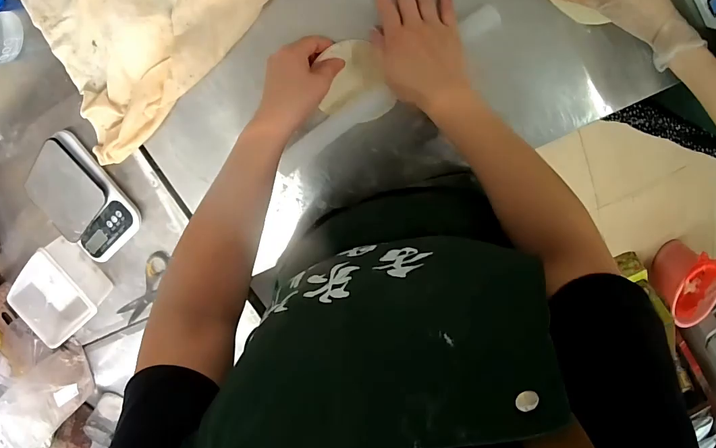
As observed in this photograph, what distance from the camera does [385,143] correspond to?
510 millimetres

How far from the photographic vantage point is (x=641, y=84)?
1.452 ft

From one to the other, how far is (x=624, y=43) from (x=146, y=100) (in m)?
0.63

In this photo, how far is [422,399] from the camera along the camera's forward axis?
187mm

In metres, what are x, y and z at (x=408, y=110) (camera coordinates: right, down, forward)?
(0.065, -0.139, 0.495)

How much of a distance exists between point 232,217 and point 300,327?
0.13 meters

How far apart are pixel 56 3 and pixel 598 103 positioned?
2.440ft

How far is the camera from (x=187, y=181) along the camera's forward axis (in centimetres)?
54.5

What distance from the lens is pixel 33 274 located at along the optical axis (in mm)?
628

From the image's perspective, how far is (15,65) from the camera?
445mm

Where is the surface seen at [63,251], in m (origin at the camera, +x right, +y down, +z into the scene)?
(-0.472, 0.037, 0.547)

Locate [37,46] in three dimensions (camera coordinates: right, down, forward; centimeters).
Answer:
(-44.6, -28.0, 43.2)

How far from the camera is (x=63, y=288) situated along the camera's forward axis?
0.66 meters

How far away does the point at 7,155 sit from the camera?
1.729 ft

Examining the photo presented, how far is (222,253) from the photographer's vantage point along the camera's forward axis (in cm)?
34.0
